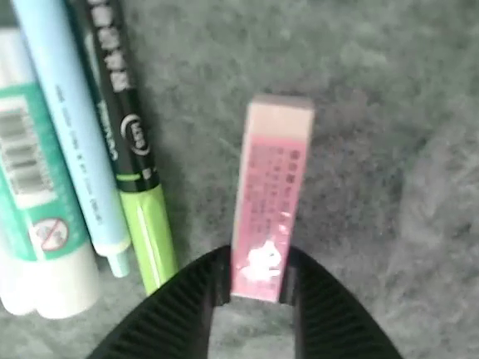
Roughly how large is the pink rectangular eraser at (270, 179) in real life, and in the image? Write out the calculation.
Real size ≈ 6.4 cm
Edge pixels: (253, 298), (283, 96)
Size in pixels = √((283 - 253)² + (298 - 96)²) = 204 px
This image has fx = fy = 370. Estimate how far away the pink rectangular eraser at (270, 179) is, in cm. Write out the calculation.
Depth = focal length × real size / size in pixels = 370 × 6.4 / 204 = 11.6 cm
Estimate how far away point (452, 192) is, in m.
0.116
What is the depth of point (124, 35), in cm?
10.3
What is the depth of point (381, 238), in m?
0.121
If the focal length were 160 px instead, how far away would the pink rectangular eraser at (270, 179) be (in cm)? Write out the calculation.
Depth = focal length × real size / size in pixels = 160 × 6.4 / 204 = 5.0 cm
